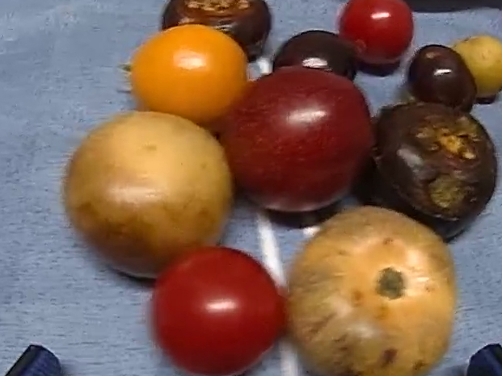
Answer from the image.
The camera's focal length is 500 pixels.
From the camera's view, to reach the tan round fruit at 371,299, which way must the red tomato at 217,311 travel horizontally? Right
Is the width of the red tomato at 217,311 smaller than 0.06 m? Yes
